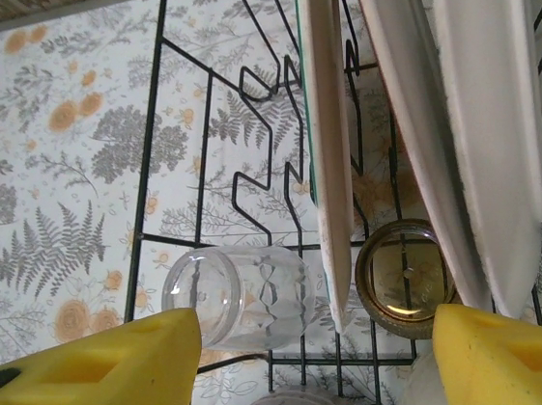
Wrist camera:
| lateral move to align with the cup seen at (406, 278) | Right by 6.8 cm. |
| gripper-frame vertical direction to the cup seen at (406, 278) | Down. |
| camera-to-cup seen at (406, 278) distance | 27.4 cm. |
